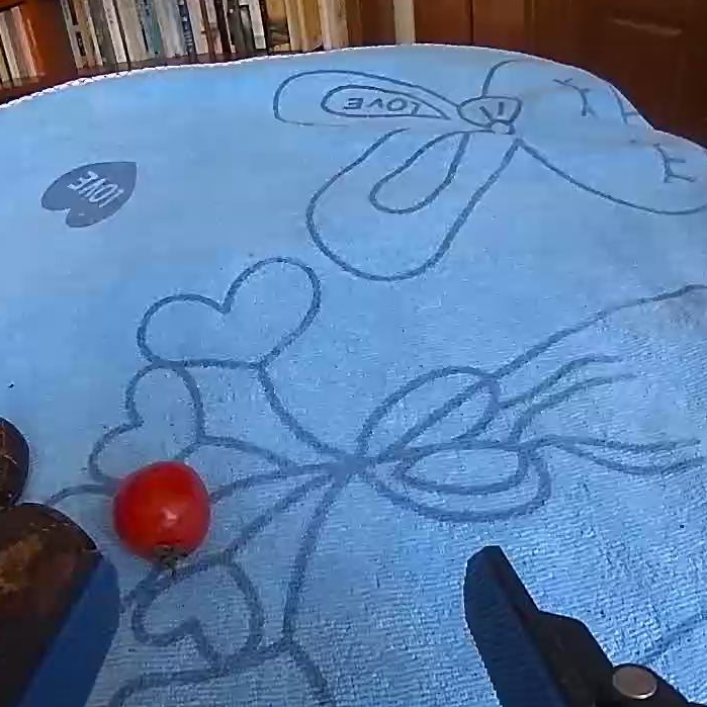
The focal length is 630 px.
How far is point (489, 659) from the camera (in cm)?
10.0
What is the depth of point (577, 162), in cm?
30.1
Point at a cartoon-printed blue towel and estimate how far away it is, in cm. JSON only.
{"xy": [429, 307], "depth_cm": 23.6}
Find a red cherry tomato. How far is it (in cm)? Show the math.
Pixel: (159, 508)
Edges: (161, 462), (161, 559)
Apparent span = 559 − 462 = 97 px
Physical span ≈ 2.7 cm
Depth = focal length × physical span ÷ apparent span = 630 × 2.7 ÷ 97 = 17.5 cm
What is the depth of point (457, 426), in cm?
19.6
